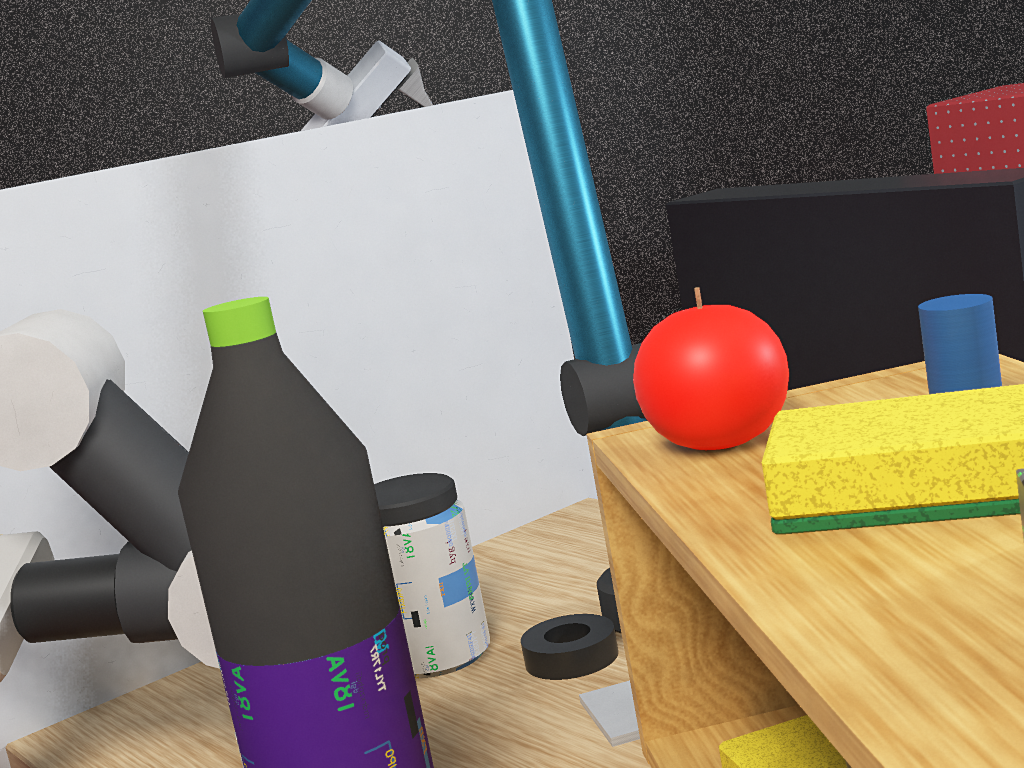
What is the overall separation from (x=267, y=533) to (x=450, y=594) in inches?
14.27

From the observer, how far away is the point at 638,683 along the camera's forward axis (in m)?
0.80

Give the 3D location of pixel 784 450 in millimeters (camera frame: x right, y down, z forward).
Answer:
(109, 27, 573)

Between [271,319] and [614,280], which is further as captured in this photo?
[614,280]

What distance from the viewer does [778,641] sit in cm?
47.4

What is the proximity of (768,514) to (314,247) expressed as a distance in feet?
2.01

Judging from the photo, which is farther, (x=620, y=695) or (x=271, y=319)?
(x=620, y=695)

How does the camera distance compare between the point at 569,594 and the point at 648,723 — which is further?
the point at 569,594

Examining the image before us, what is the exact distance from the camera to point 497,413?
1248 millimetres

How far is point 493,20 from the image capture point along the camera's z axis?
3.29 m

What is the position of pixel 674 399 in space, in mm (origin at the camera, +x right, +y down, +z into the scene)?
(77, 7, 677)

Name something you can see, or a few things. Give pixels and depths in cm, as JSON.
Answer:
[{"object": "jar", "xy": [433, 572], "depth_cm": 96.1}, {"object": "cylinder", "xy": [960, 343], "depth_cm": 64.9}]

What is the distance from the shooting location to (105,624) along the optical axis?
32.66 inches

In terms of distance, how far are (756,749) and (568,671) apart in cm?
25.0

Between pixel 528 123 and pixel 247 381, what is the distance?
39.2cm

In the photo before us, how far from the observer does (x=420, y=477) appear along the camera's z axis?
1.01 metres

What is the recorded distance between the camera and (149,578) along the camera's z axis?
81.8 cm

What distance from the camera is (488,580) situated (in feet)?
3.77
